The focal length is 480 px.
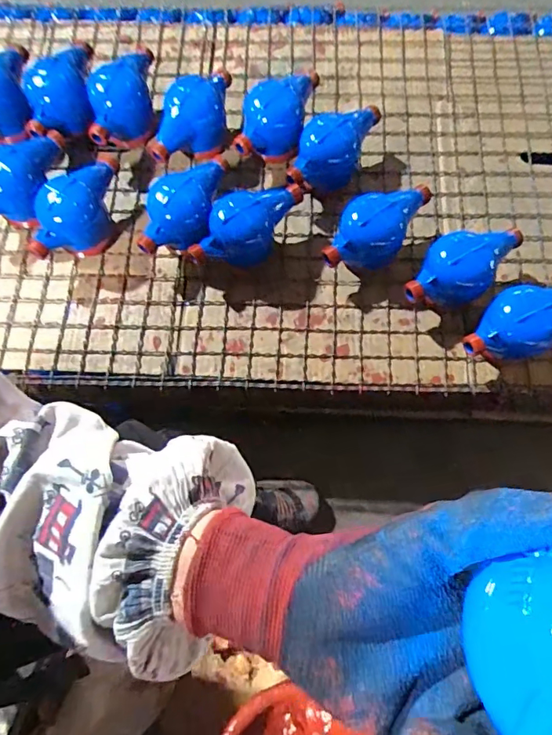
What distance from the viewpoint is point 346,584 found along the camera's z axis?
18.5 centimetres

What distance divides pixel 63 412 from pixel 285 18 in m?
0.783

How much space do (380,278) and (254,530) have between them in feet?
1.579

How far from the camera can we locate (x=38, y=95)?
2.092 ft

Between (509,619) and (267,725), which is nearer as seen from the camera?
(509,619)

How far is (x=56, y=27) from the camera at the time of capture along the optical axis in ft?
2.460

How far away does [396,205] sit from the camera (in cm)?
57.3

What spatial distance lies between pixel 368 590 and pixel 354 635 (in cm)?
2.3

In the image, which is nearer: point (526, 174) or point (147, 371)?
point (147, 371)

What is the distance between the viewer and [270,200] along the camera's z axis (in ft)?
1.950

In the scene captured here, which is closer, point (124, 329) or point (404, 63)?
point (124, 329)

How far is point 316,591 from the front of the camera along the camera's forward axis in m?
0.189

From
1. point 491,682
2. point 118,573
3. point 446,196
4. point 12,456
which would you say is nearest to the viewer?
point 491,682

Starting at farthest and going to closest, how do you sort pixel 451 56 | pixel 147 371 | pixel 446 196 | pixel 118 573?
pixel 451 56
pixel 446 196
pixel 147 371
pixel 118 573

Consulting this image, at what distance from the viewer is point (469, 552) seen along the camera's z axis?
0.174m

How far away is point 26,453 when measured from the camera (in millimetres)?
258

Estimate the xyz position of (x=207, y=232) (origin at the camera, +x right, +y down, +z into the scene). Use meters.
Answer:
(-0.087, -0.171, 0.602)

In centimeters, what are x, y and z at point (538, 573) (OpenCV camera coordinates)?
(9.1, 7.2, 16.5)

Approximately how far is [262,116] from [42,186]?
29.2 centimetres

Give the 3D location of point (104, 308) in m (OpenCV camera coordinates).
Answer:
(-0.225, -0.078, 0.624)

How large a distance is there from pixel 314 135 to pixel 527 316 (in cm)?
34.8

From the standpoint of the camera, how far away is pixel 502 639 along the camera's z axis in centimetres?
16.7

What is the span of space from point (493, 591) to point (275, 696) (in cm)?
53.8
